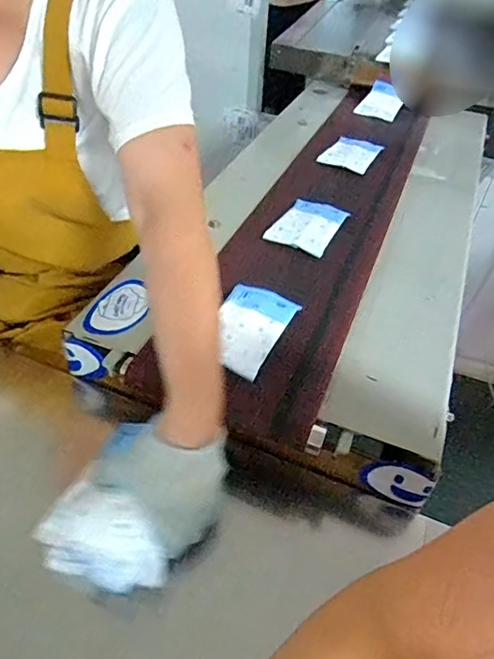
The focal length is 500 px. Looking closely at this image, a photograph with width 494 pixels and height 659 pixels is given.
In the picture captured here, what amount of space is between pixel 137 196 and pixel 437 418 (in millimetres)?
364

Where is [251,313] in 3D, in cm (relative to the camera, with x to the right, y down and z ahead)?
(0.5, -1.8, 57.1)

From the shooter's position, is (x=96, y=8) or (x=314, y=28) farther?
(x=314, y=28)

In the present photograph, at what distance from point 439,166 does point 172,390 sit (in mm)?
1010

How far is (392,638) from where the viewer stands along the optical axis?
291 mm

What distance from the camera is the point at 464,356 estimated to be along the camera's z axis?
1555 mm

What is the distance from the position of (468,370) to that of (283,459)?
120.9 centimetres

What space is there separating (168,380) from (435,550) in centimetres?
24.7

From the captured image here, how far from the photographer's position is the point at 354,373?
0.538m

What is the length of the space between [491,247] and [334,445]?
3.472 ft

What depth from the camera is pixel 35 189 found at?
1.841ft

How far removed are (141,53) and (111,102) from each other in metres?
0.054

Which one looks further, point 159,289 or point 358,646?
point 159,289

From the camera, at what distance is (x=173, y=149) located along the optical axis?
0.465m

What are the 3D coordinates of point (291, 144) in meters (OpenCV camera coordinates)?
(0.100, -0.415, 1.118)

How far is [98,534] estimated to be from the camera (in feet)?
1.376

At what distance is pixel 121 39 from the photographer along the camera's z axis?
46.4 centimetres

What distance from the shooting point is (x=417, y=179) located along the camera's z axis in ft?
4.029

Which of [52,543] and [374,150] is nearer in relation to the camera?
[52,543]

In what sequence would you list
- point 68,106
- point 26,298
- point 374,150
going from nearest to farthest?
point 68,106 < point 26,298 < point 374,150

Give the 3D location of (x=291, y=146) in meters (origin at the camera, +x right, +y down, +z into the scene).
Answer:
(0.101, -0.413, 1.125)

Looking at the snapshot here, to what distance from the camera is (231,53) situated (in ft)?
4.039

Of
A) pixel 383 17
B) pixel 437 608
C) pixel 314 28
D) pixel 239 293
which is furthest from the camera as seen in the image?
pixel 314 28
